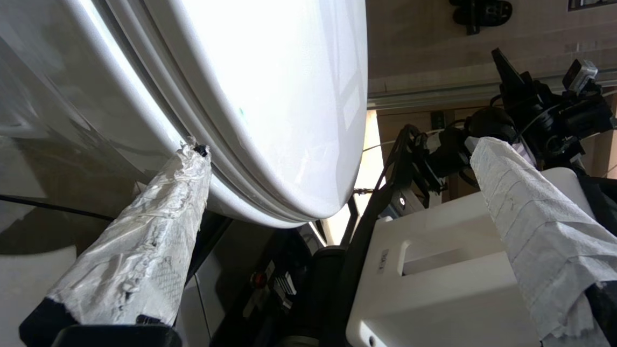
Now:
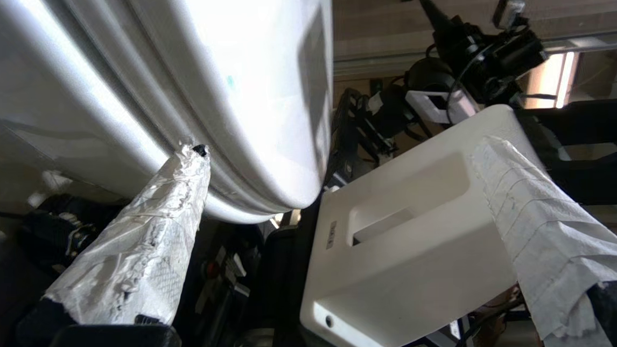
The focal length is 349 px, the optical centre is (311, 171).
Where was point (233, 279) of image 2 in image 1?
[283, 295]
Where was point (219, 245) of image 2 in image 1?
[269, 259]
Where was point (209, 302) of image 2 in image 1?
[257, 310]
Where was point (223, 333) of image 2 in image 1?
[269, 343]
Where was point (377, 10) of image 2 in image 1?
[441, 44]
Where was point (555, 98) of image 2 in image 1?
out of view
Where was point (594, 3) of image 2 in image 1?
out of view
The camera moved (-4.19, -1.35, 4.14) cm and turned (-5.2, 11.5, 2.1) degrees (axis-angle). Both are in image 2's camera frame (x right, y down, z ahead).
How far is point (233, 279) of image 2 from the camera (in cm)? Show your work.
Match in image 1: (283, 295)
Lens distortion: small
Corrected for the turn = (283, 295) rotated by (5.2, -11.5, -2.1) degrees = (216, 266)
Disparity in x = 216 - 233 = -17 px
Pixels from centre = 216 - 311 = -95 px
Depth = (focal length * move right - pixels from centre * move ahead) / disparity = (349 * (-4.19) - (-95) * 4.14) / (-17) = (-1462.31 - (-393.3)) / (-17) = -1069.01 / (-17) = 62.9 cm
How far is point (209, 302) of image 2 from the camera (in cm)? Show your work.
Match in image 1: (257, 310)
Lens distortion: small
Corrected for the turn = (257, 310) rotated by (5.2, -11.5, -2.1) degrees = (190, 284)
Disparity in x = 190 - 209 = -19 px
Pixels from centre = 190 - 311 = -121 px
Depth = (focal length * move right - pixels from centre * move ahead) / disparity = (349 * (-4.19) - (-121) * 4.14) / (-19) = (-1462.31 - (-500.94)) / (-19) = -961.37 / (-19) = 50.6 cm
